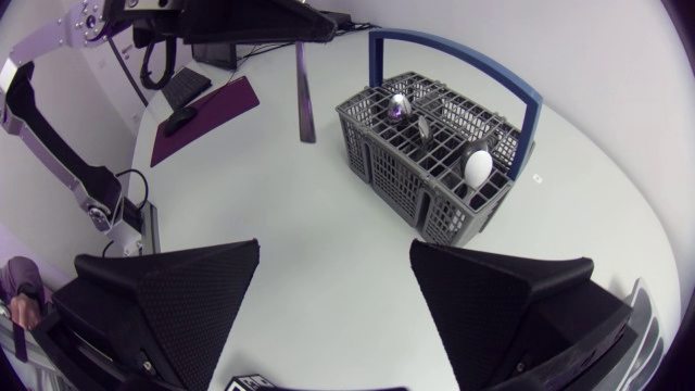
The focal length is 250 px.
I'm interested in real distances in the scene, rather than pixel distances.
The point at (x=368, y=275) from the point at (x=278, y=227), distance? 5.8 in
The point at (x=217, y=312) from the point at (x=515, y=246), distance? 13.8 in
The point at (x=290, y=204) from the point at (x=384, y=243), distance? 6.1 in
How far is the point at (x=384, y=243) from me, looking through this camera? 12.3 in
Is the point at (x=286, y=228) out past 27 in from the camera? No
